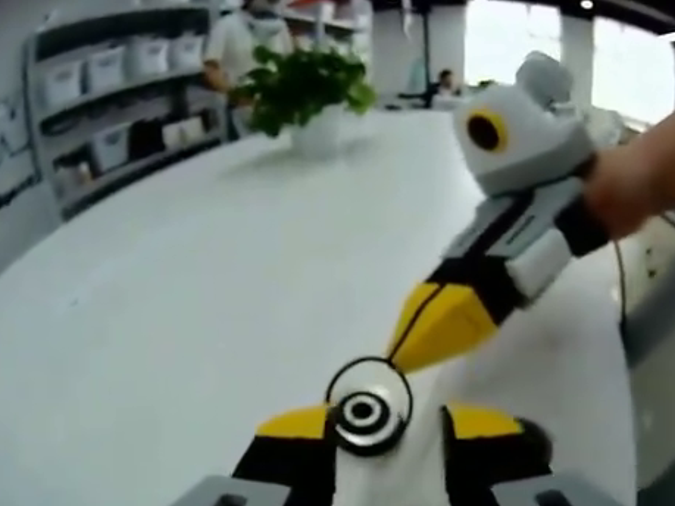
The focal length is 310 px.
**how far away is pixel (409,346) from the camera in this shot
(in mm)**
130 mm

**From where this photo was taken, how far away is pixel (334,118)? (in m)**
0.721 m

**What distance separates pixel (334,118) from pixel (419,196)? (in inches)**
15.0 in

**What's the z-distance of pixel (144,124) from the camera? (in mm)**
1766 mm

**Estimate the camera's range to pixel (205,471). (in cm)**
14.6 cm

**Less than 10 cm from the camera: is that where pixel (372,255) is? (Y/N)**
N

